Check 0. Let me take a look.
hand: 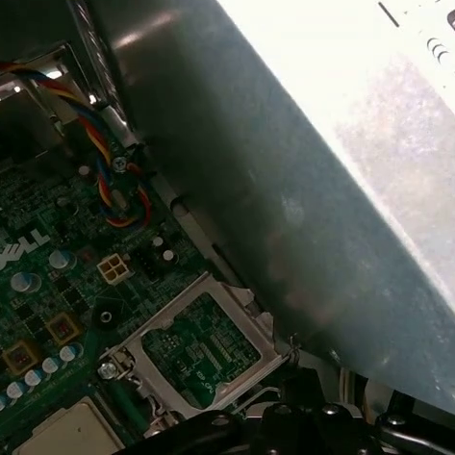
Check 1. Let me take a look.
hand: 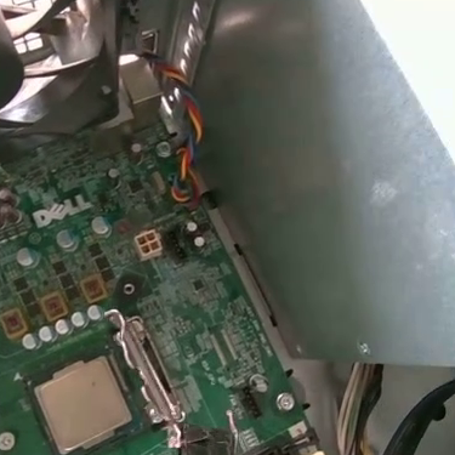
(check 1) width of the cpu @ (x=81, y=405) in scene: 3 centimeters
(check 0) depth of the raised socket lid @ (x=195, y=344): 17 centimeters
